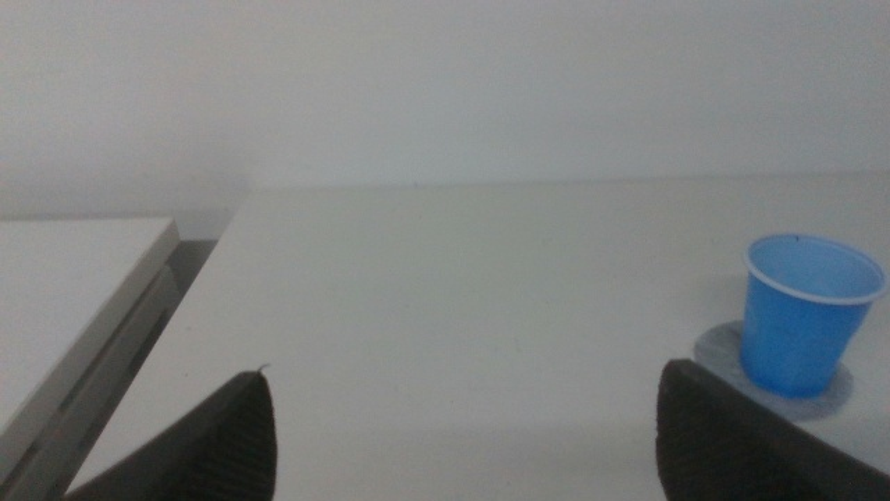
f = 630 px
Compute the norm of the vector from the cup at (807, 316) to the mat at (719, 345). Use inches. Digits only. 3.5
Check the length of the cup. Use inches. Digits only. 3.6
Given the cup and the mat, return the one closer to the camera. cup
